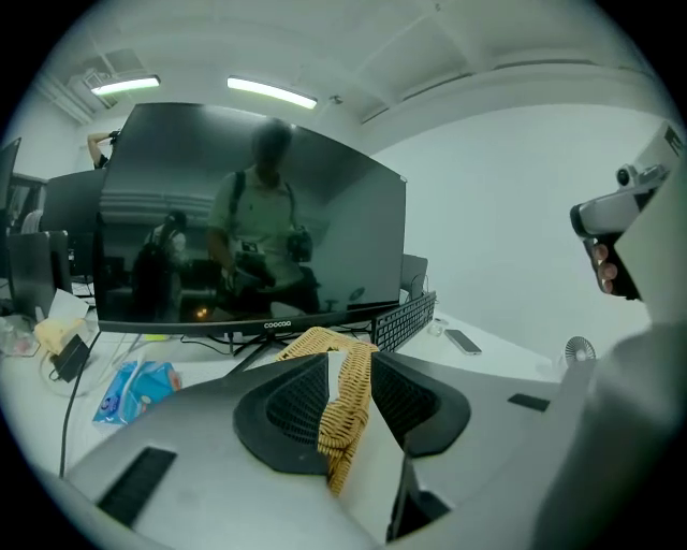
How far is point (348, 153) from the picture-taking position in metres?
0.288

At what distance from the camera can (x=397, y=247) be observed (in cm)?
39.5

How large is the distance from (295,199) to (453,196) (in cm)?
159.5

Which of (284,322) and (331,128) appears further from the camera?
(331,128)

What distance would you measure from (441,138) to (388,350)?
213.4 cm

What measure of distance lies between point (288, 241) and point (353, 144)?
328.8 centimetres

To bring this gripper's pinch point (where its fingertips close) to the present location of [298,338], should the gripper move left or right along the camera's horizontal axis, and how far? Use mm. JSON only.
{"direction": "left", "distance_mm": 83}

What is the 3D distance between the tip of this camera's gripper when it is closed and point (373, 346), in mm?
165

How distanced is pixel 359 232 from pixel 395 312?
19.9cm

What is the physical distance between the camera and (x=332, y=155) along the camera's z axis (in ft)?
0.881

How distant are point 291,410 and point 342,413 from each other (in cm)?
10.3

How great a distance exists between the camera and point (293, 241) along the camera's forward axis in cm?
25.1

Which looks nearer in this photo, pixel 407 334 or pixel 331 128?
pixel 407 334

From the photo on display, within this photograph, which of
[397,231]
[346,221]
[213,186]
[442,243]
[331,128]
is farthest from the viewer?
[331,128]

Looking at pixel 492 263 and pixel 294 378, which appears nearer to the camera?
pixel 294 378

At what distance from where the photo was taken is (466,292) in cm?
114.7

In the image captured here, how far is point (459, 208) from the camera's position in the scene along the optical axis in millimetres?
1209

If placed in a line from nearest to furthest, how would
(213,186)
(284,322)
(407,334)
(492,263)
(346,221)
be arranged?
(213,186) → (284,322) → (346,221) → (407,334) → (492,263)

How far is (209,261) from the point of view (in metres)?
0.186

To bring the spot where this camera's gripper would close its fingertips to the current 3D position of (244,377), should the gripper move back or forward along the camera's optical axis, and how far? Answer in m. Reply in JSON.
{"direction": "back", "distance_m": 0.051}

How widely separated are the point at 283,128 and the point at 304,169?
8.5cm

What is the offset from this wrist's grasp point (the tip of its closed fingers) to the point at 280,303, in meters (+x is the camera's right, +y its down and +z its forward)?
(-0.114, -0.006, 0.141)

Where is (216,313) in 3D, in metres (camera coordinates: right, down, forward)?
(-0.188, 0.057, 0.196)

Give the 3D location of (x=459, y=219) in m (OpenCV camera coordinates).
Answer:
(1.006, -0.480, 1.213)

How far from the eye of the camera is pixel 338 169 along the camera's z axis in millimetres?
280

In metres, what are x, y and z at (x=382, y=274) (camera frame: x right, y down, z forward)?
(0.087, 0.001, 0.373)

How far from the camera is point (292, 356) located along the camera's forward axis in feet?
0.674
